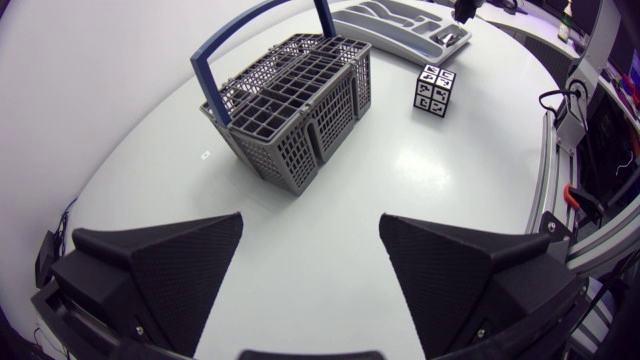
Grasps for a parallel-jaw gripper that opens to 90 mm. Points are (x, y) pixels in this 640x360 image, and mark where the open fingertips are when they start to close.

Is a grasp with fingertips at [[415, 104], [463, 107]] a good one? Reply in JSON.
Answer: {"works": false, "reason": "slips"}

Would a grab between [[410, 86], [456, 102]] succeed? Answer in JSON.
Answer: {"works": true}

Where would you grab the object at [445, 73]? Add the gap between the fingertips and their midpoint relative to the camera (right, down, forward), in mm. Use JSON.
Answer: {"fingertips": [[413, 83], [456, 98]], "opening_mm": 81, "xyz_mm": [214, -126, 335]}

